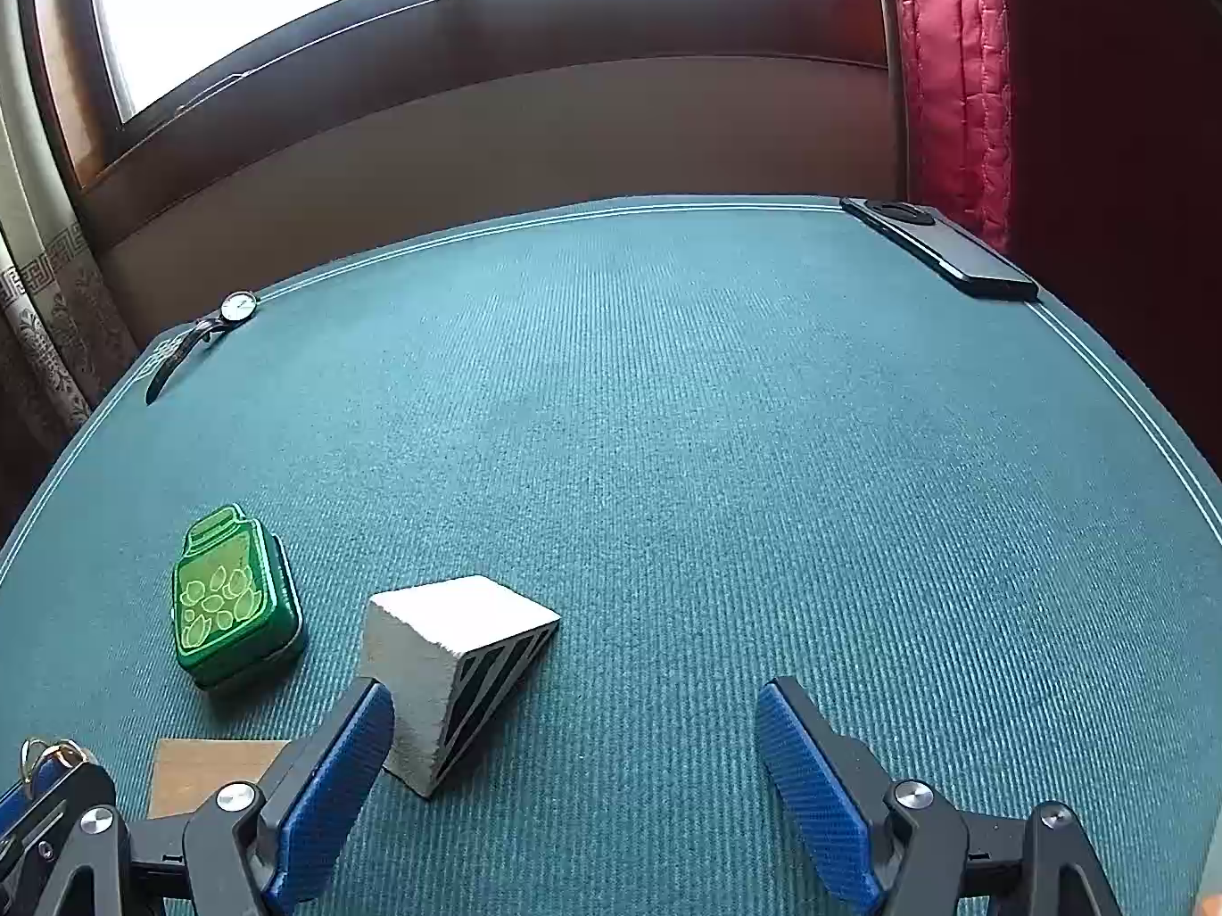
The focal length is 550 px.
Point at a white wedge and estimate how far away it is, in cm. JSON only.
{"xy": [432, 647], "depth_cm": 11.1}
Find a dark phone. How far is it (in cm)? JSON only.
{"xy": [941, 250], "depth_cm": 26.5}
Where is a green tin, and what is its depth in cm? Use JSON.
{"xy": [231, 607], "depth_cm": 13.9}
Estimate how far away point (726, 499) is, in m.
0.165
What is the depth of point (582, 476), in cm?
17.9
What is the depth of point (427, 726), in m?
0.113
